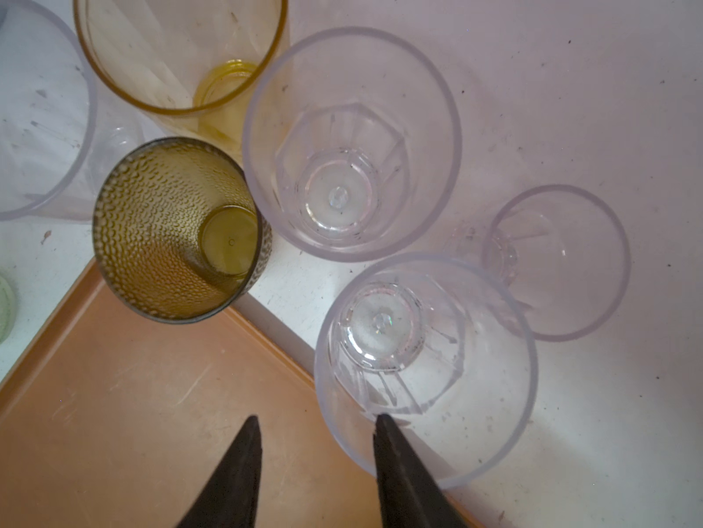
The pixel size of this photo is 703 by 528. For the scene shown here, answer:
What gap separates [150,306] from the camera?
4.68 inches

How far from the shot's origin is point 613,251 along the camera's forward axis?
22.0 cm

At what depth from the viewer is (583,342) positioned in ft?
0.717

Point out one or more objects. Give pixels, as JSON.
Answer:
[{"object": "dimpled olive glass", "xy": [178, 229]}, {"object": "clear glass", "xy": [424, 365]}]

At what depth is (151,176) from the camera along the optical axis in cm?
12.9

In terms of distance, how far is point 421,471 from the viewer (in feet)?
0.236

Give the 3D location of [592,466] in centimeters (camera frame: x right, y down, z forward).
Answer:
(15.8, 12.5, 21.9)

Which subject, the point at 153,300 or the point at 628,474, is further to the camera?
the point at 628,474

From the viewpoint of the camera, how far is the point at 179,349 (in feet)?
0.611

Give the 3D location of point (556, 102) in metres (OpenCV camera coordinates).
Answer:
(0.134, -0.101, 0.216)

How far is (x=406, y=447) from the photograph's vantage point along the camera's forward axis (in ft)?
0.259

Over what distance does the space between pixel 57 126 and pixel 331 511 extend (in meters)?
0.310

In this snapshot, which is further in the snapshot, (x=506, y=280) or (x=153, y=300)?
(x=506, y=280)

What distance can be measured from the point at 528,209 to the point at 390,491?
19.4 centimetres

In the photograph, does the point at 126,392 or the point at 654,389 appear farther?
the point at 654,389

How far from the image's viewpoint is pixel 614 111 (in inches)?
8.68

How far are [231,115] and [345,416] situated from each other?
12.4 cm
